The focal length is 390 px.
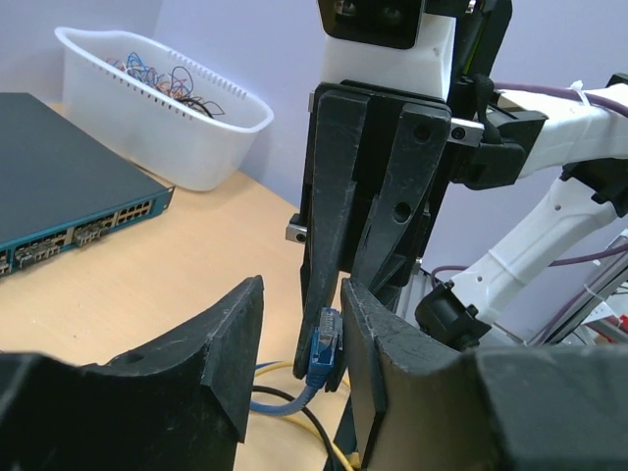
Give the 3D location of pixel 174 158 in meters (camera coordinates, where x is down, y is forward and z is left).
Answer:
(-0.136, 0.631, 0.235)

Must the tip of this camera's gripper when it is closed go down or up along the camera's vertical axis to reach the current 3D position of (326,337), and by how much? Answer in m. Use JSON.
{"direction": "down", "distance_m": 0.022}

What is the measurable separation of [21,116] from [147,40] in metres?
0.335

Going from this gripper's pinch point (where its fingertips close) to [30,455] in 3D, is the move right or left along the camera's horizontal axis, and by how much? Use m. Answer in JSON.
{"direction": "left", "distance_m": 0.020}

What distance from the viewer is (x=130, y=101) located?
0.582 m

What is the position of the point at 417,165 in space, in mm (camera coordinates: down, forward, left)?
(-32, 162, -42)

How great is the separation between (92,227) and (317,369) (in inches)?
16.42

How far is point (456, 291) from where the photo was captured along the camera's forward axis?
0.488 metres

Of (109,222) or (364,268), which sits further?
(109,222)

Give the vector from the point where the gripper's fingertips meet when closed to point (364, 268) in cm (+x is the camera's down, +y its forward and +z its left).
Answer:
(-0.4, 1.7, -2.7)

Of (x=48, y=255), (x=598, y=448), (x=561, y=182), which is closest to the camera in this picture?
(x=598, y=448)

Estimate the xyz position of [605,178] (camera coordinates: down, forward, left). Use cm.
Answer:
(-6.7, 40.4, -30.8)

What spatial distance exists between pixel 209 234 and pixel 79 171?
19.4cm

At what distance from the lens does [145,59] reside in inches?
30.34

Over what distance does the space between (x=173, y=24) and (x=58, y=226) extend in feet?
1.944

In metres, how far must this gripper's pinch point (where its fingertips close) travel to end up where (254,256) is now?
0.474

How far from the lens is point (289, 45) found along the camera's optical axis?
2.465ft

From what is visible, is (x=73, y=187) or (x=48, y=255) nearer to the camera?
(x=48, y=255)

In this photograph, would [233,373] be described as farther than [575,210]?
No

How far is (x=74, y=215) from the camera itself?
433 millimetres

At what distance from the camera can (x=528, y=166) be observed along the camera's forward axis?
31.3 cm

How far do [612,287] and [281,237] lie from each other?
0.596m

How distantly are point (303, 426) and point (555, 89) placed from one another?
0.404m

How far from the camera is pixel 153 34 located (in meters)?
0.817

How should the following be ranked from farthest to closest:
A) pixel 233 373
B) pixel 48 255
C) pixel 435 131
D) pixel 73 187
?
pixel 73 187, pixel 48 255, pixel 435 131, pixel 233 373

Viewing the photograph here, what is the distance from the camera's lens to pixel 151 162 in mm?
645

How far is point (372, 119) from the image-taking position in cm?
16.4
